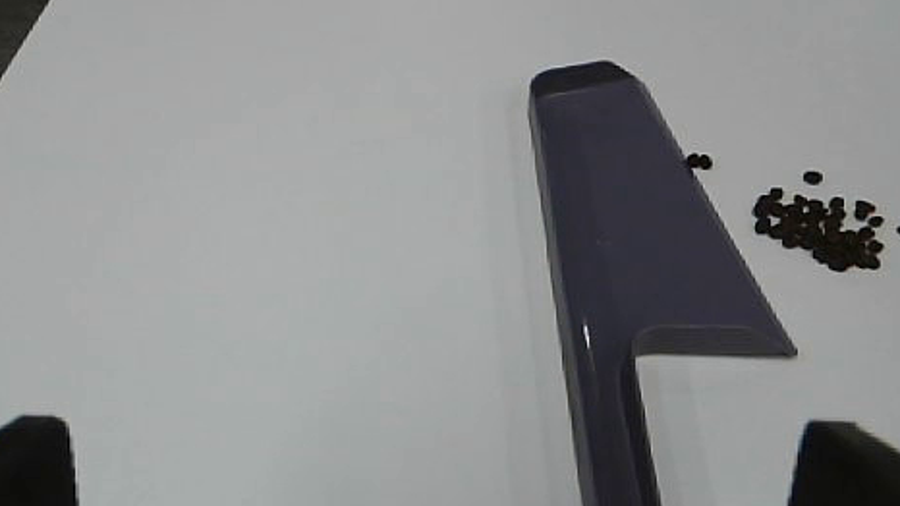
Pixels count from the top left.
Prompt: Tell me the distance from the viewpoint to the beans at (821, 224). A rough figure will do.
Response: approximately 19 inches

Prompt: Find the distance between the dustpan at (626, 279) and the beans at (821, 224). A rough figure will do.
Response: approximately 5 inches

